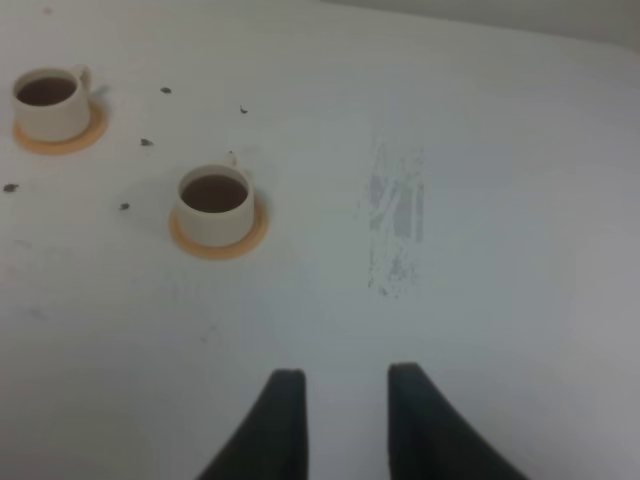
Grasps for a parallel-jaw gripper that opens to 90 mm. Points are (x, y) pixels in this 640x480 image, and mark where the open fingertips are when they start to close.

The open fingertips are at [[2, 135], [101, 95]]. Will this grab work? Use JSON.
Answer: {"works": true}

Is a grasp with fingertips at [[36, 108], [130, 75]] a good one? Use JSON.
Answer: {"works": false, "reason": "finger_hits_object"}

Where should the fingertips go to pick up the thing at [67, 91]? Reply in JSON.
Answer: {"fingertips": [[2, 123], [102, 104]]}

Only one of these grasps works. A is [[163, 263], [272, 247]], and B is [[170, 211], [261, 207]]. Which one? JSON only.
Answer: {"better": "B", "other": "slips"}

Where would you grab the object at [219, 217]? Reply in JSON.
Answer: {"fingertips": [[162, 218], [267, 212]]}

